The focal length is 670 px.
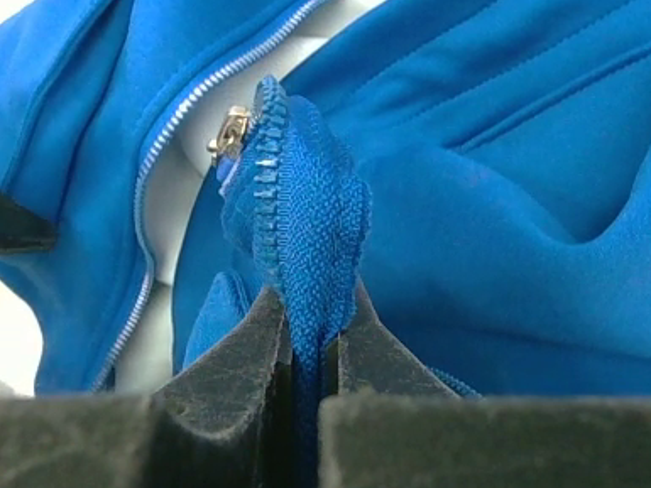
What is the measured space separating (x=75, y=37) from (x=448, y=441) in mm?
242

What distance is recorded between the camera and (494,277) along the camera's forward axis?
0.210 metres

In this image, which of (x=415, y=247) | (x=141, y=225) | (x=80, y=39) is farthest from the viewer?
(x=141, y=225)

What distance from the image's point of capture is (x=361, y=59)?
253 millimetres

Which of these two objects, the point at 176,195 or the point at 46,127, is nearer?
the point at 46,127

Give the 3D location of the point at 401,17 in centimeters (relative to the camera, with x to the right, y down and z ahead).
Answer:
(2.9, -8.5, 24.3)

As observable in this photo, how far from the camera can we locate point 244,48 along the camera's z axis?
24.0 cm

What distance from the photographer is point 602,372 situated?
0.703 feet

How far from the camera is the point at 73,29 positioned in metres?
0.237

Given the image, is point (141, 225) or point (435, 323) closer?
point (435, 323)

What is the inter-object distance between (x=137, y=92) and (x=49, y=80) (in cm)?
3.3

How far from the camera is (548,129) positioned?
23.7cm

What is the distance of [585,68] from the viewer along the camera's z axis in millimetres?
234

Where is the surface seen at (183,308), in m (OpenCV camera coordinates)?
(-0.059, 0.027, 0.283)

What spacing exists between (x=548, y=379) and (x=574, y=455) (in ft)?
0.650

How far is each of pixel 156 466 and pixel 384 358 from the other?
0.184 ft

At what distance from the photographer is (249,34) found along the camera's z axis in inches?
9.54

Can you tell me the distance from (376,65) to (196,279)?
114mm

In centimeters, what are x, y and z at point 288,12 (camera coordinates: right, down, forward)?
(-1.4, -8.8, 24.8)

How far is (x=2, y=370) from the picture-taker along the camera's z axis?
0.378m

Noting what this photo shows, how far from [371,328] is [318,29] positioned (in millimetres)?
182

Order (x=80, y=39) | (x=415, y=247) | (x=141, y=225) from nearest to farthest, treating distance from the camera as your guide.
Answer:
(x=415, y=247) → (x=80, y=39) → (x=141, y=225)
